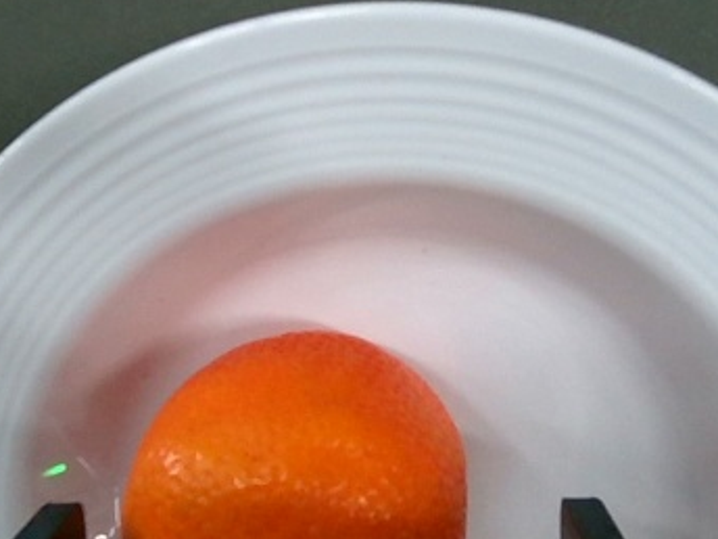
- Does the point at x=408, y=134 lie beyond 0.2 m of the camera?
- no
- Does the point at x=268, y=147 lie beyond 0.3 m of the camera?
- no
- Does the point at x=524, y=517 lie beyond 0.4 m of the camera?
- no
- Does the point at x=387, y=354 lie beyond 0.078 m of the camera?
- yes
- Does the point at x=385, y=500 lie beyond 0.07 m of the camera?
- yes
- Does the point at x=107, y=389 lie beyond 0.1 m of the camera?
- yes
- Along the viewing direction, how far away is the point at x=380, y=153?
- ~0.145 m
